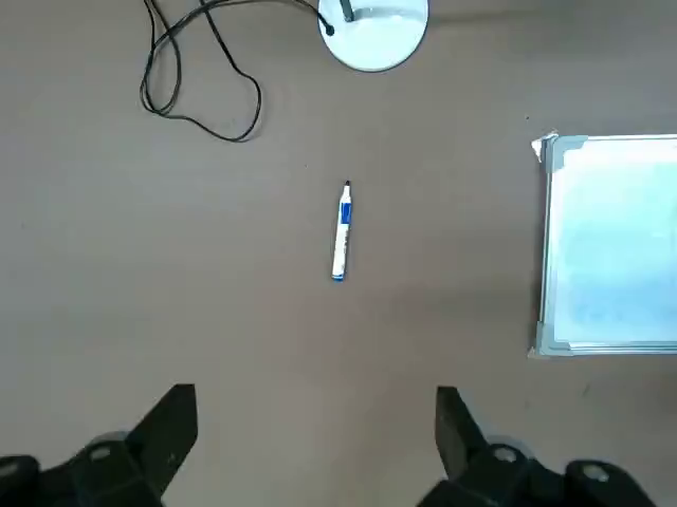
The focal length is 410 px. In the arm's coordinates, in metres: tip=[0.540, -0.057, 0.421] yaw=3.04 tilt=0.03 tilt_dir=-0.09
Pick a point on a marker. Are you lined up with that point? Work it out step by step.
Marker: at (344, 205)
Where the gripper would land: (347, 257)
Offset right in the image ~ -0.005 m
Offset up in the image ~ 0.072 m
Image right, in the arm's axes = (cos(yaw), sin(yaw)) = (cos(3.04), sin(3.04)) = (-0.995, 0.101)
Image up, in the arm's axes = (-sin(yaw), cos(yaw)) = (-0.101, -0.995)
Move = offset right * image right + offset up * image up = -0.005 * (-0.995, 0.101) + 0.072 * (-0.101, -0.995) = (-0.002, -0.072) m
Goal = tip + move = (0.540, -0.057) + (-0.002, -0.072) = (0.538, -0.129) m
Distance to move = sqrt((-0.002)**2 + (-0.072)**2) = 0.072 m
Lined up (within 0.02 m)? 0.072 >= 0.02, so no
